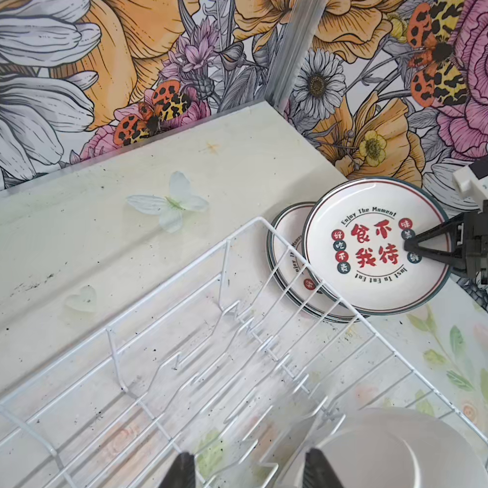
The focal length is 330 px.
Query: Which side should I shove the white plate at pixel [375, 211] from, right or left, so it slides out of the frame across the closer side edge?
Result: Left.
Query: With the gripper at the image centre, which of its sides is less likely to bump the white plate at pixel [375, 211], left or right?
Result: Left.
